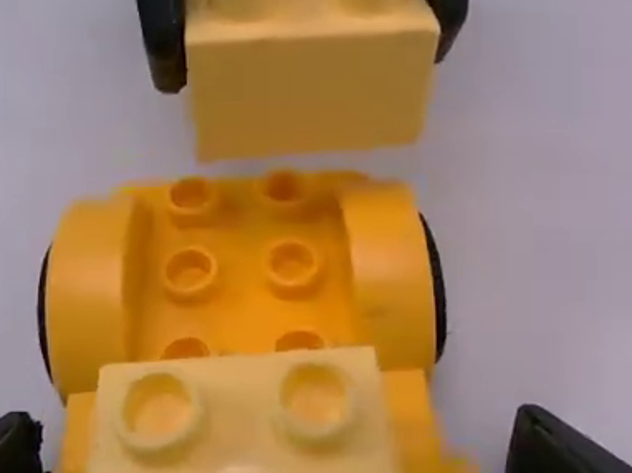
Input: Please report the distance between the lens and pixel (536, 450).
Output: 87 millimetres.
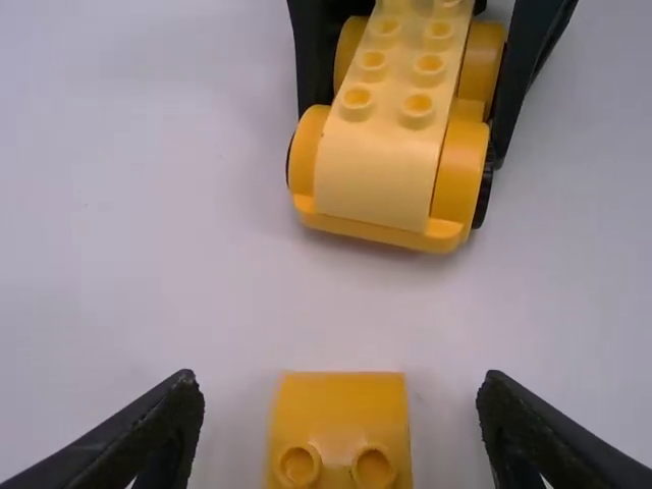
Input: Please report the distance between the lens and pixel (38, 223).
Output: 157 millimetres.
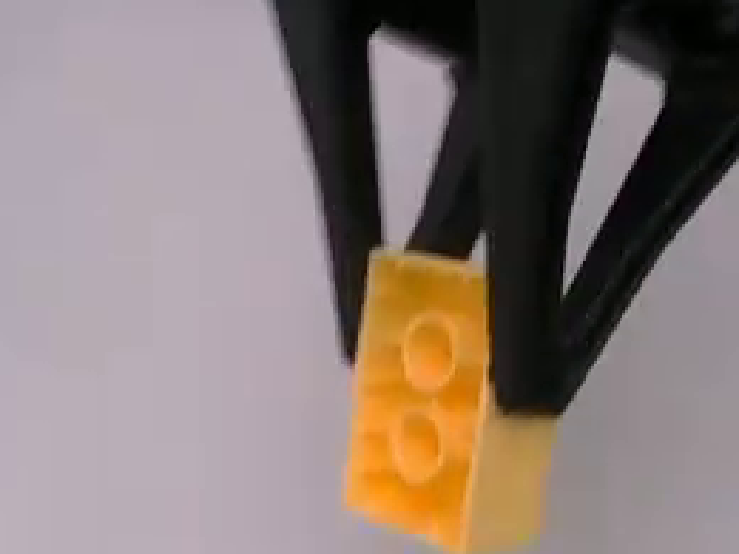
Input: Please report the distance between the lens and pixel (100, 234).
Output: 495 millimetres.
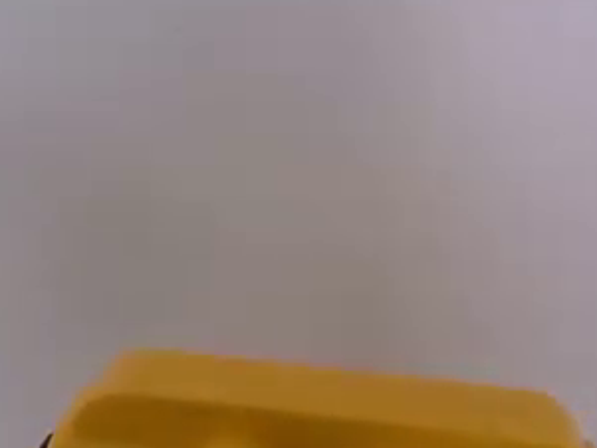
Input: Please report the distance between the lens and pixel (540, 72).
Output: 135 millimetres.
